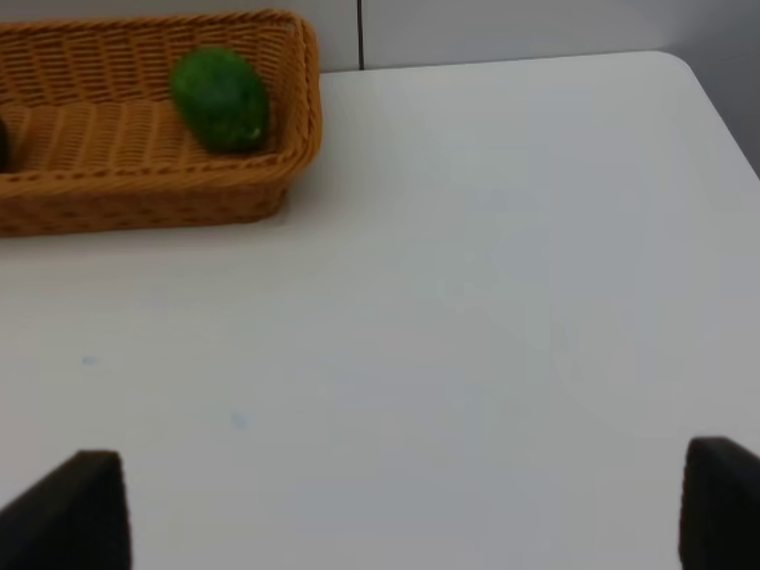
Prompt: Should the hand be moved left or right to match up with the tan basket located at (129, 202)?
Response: left

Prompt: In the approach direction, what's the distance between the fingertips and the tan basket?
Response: 39.6 cm

